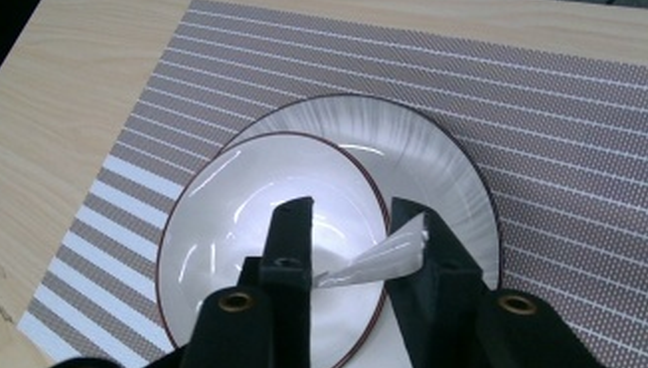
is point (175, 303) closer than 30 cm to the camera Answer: yes
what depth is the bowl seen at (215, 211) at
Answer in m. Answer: 0.22 m from the camera.
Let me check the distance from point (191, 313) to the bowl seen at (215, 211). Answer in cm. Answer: Straight line: 5 cm.
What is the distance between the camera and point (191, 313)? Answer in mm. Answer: About 200 mm from the camera.
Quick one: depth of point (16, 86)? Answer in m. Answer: The camera is 0.42 m from point (16, 86).
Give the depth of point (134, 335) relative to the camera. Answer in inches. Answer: The depth is 11 in.
